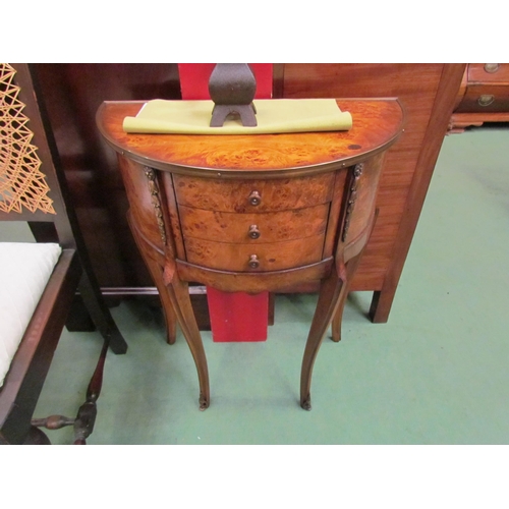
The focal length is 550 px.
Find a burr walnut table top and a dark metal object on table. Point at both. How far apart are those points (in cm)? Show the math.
Burr walnut table top: at (259, 148), depth: about 96.9 cm
Dark metal object on table: at (232, 94), depth: about 98.9 cm
Difference across the image: about 11.2 cm
Depth difference = 98.9 - 96.9 = 2.0 cm
Total distance = sqrt(difference across the image^2 + depth difference^2) = sqrt(11.2^2 + 2.0^2) = 11.4 cm
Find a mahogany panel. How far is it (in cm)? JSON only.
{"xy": [398, 157], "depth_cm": 132.6}
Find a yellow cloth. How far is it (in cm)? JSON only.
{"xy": [266, 117], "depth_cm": 106.3}
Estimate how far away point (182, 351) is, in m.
1.612
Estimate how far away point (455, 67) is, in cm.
117.9
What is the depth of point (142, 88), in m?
1.233
